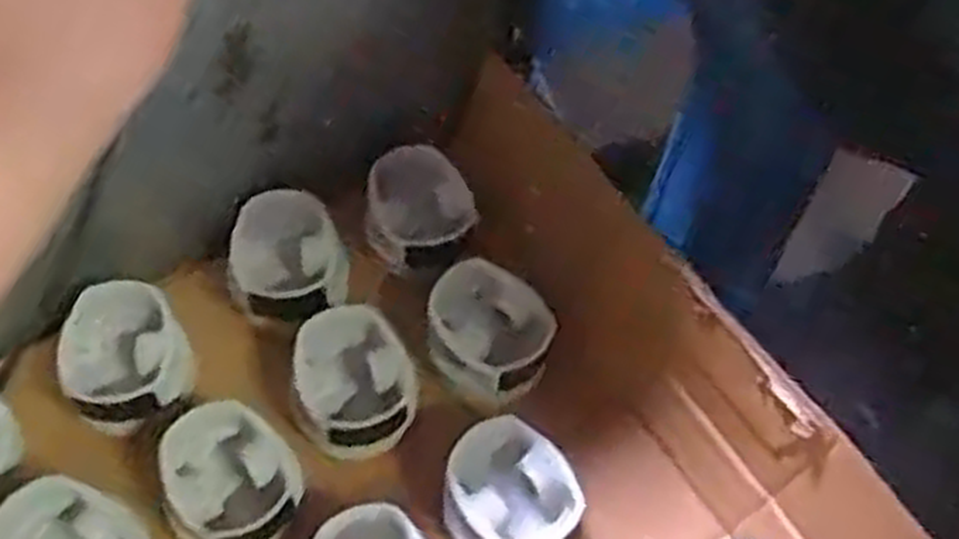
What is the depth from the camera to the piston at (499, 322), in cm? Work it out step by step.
Edge pixels: (491, 262), (491, 403)
Real span across the line of sight ≈ 8.5 cm
Span in the image = 403 - 262 = 141 px
Focal length ≈ 1020 px
Distance from the camera = focal length · real span / span in the image = 1020 · 8.5 / 141 = 61.5 cm
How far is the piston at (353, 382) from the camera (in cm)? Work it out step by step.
Edge pixels: (353, 303), (353, 459)
Real span across the line of sight ≈ 9.2 cm
Span in the image = 459 - 303 = 156 px
Distance from the camera = focal length · real span / span in the image = 1020 · 9.2 / 156 = 60.2 cm
